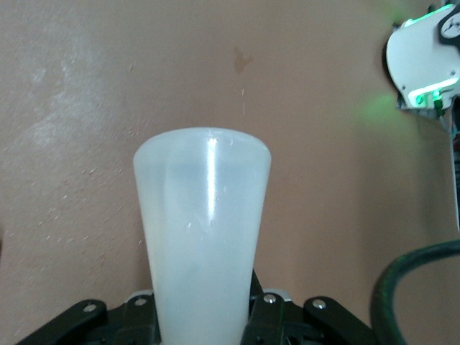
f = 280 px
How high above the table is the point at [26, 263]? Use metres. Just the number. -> 0.000
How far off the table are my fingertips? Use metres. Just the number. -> 0.171
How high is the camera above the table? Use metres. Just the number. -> 0.326
